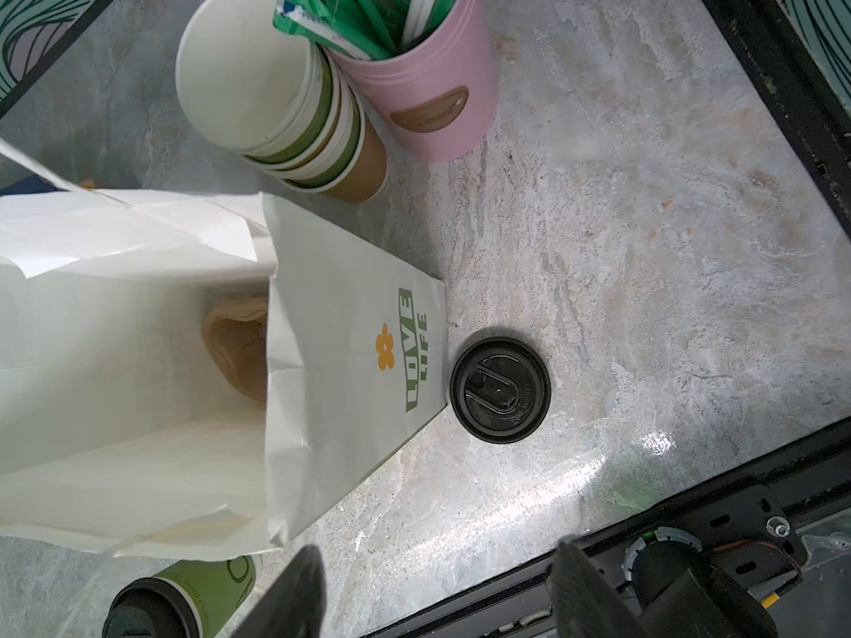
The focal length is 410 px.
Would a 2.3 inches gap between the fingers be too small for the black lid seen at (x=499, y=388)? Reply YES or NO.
YES
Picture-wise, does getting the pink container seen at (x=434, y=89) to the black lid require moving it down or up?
down
